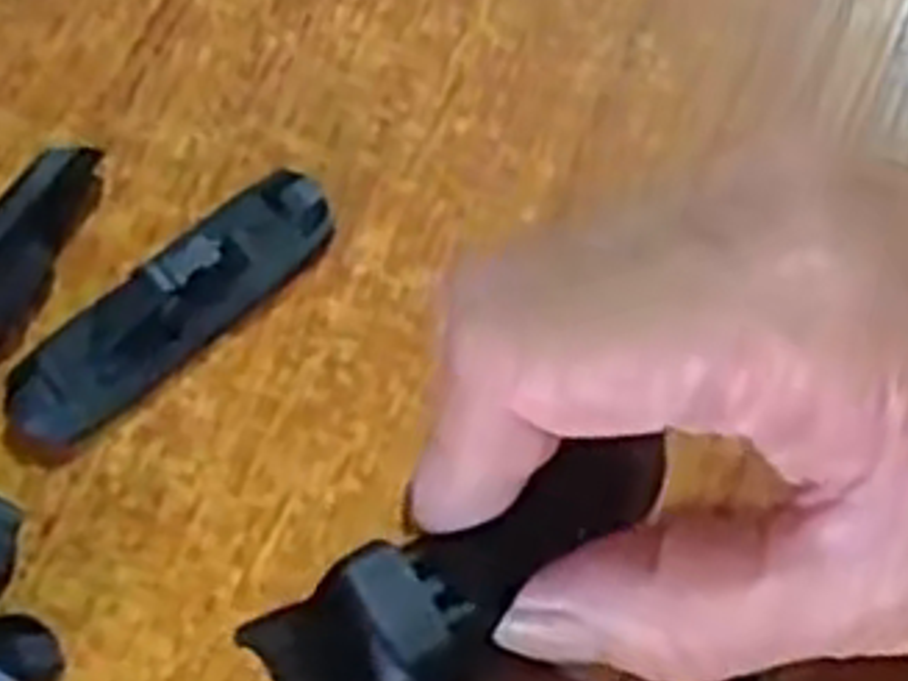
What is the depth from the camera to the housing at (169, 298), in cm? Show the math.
Edge pixels: (8, 437), (323, 192)
Physical size parallel to the image plane ≈ 8.3 cm
Size in pixels = √((323 - 8)² + (437 - 192)²) = 399 px
Focal length ≈ 1570 px
Depth = focal length × physical size / size in pixels = 1570 × 8.3 / 399 = 32.7 cm
